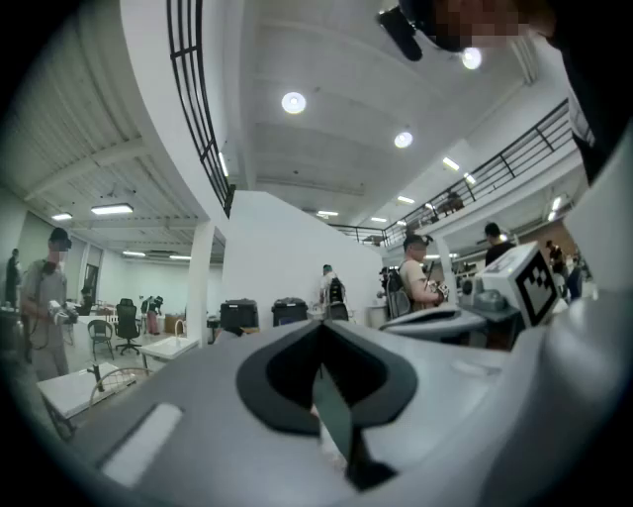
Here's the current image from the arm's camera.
From where the picture was taken, the surface at (304, 262) is about 3.3 m away.
Comparing the surface at (277, 267) and the surface at (341, 196), the more distant object is the surface at (341, 196).
As for the surface at (338, 154) and the surface at (293, 270), the farther away is the surface at (338, 154).
